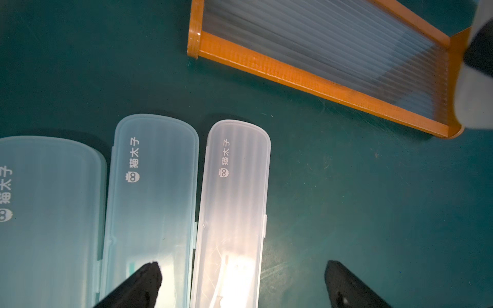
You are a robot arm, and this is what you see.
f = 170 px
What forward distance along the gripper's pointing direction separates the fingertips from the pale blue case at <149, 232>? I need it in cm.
Looking down the gripper's axis, the fingertips are behind the pale blue case at <149, 232> by 5.1 cm.
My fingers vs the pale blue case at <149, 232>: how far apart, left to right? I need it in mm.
To be in line with the pale blue case at <149, 232>, the fingertips should slide 86 mm left.
